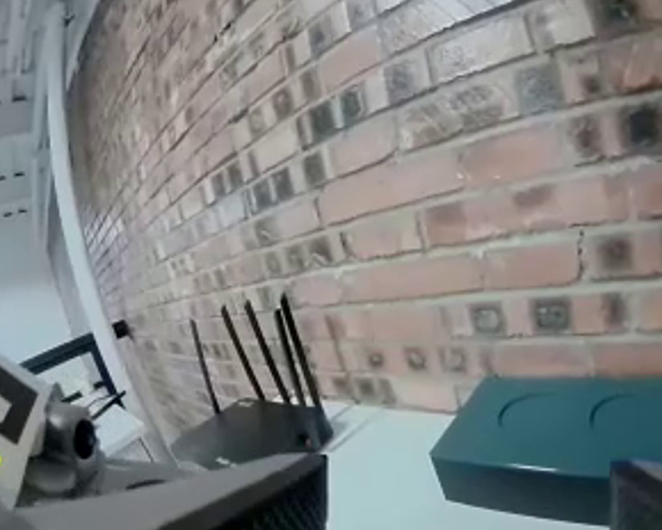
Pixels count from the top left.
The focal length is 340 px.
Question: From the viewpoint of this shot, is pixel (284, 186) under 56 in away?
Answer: yes

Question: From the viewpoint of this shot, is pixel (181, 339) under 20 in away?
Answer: no

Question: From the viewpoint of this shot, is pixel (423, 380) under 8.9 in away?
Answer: no

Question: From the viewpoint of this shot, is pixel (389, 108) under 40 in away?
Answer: yes

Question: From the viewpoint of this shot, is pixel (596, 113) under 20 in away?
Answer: yes

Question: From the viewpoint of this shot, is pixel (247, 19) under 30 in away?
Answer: yes

